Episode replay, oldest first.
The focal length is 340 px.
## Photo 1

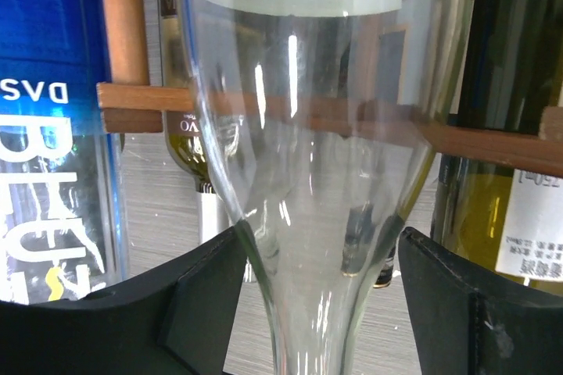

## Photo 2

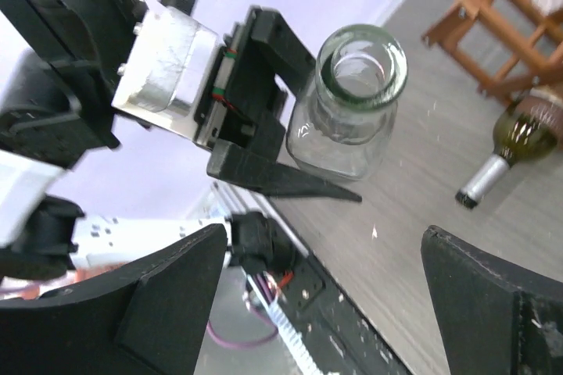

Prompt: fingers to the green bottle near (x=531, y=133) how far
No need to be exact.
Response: 35 centimeters

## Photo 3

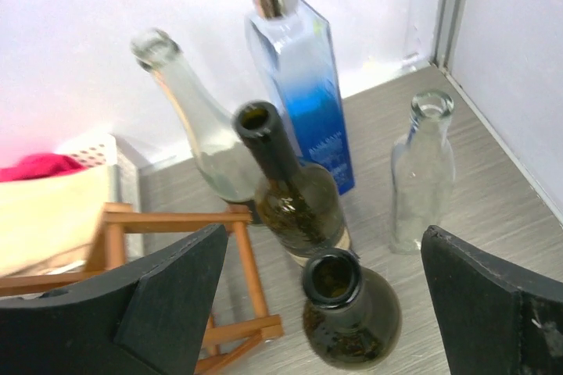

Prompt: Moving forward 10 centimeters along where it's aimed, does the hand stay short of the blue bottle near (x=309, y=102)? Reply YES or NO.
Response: YES

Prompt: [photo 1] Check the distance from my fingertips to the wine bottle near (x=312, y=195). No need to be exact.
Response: 3 centimeters

